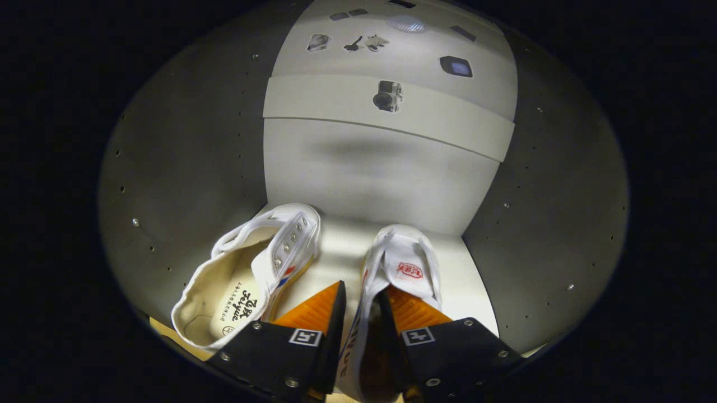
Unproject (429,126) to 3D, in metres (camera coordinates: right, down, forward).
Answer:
(0.076, -0.109, 0.183)

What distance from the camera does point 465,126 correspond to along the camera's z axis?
0.573 feet

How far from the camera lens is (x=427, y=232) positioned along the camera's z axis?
27.4 cm

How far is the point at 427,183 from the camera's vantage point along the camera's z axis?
0.225 m

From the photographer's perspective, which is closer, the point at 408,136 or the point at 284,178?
the point at 408,136

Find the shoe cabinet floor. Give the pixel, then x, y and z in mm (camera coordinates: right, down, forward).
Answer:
(341, 246), at (-27, 54, 224)

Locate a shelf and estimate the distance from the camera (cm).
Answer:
(336, 103), 17.6 cm

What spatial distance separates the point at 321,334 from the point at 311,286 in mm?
107

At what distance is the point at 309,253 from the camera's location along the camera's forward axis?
18.2cm

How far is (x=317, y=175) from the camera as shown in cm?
23.5

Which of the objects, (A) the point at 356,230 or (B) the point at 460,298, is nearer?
(B) the point at 460,298

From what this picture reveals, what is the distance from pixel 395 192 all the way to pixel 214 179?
218 mm

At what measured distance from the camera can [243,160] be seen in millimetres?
184

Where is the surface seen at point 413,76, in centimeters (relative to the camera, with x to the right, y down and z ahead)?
(5.7, -17.3, 15.1)

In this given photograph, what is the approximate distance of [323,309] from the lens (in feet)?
0.325

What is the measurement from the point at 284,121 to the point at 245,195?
12.1 cm

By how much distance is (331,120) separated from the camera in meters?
0.188

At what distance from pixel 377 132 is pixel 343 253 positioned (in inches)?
6.61
